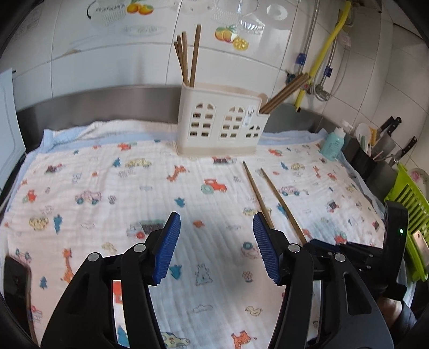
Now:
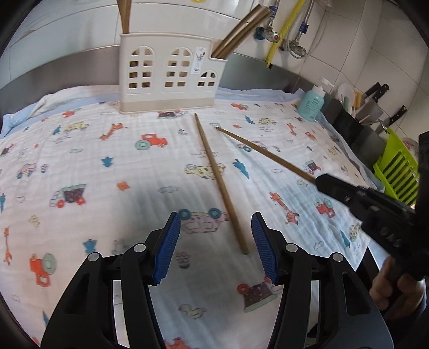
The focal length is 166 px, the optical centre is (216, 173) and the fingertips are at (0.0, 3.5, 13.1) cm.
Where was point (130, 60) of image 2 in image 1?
[194, 112]
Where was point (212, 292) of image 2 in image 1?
[266, 298]
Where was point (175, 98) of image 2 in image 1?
[226, 146]
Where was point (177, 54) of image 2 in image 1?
[233, 111]
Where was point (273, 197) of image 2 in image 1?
[304, 232]
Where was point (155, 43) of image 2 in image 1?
[216, 100]
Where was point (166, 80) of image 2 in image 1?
[222, 132]
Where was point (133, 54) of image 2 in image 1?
[197, 107]
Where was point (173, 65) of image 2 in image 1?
[229, 120]
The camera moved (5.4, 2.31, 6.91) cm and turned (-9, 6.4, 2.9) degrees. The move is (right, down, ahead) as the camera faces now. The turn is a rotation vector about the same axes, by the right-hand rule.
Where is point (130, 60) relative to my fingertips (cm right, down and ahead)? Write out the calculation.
Same point in image 1: (194, 112)
Lens distortion: too large to triangulate
Depth by eye ≈ 18.1 cm
Right of the camera ≈ -12.9 cm
Down from the camera ≈ -17.0 cm
From the fingertips = (right, down, depth) - fingertips = (-12.9, -17.0, 18.1) - (0.0, 3.5, 13.1) = (-12.9, -20.5, 5.0) cm
Would the fingertips close on that exact spot? no
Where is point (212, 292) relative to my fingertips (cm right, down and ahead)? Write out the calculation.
Same point in image 1: (266, 298)
Lens distortion: too large to triangulate
Depth by eye ≈ 11.4 cm
Right of the camera ≈ -0.4 cm
Down from the camera ≈ 10.0 cm
From the fingertips = (right, down, depth) - fingertips = (-0.4, 10.0, 11.4) - (0.0, 3.5, 13.1) = (-0.4, 6.5, -1.7) cm
Would the fingertips close on that exact spot? no
